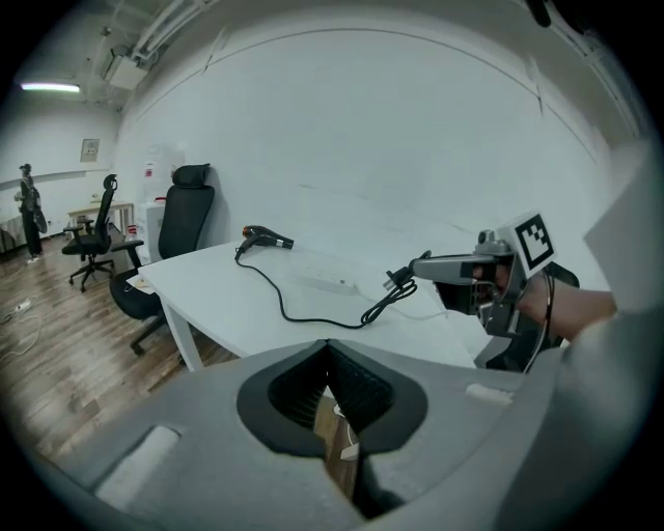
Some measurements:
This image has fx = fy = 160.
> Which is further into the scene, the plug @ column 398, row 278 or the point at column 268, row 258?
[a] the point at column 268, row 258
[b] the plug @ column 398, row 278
[a]
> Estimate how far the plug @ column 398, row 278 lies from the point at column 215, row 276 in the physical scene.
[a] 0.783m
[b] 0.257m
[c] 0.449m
[c]
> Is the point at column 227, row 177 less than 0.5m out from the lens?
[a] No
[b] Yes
[a]
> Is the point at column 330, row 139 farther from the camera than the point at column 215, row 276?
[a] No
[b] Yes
[b]
